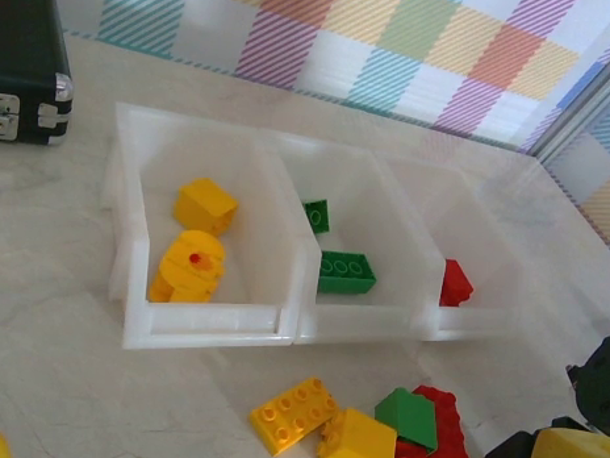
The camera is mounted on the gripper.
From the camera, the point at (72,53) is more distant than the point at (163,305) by 231 millimetres.
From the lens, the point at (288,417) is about 341 millimetres away.
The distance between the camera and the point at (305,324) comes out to 363 millimetres.
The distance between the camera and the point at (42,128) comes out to 406 millimetres.
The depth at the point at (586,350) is 588 millimetres.
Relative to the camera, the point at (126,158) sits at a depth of 345 millimetres.
